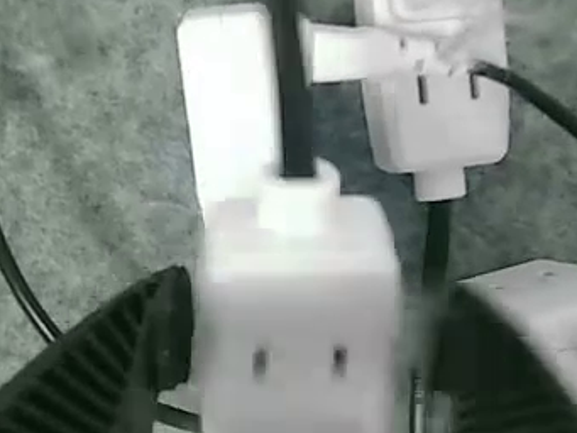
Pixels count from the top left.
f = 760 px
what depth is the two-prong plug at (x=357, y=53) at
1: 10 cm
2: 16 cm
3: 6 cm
2
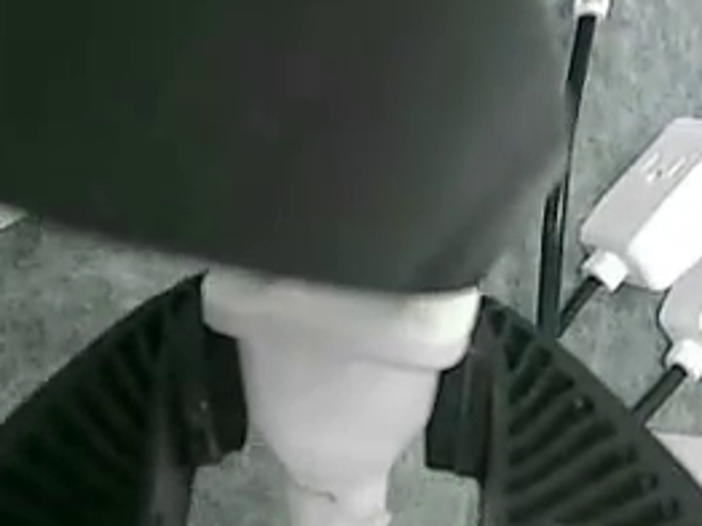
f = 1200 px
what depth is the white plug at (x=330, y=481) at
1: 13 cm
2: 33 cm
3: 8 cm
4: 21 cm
1
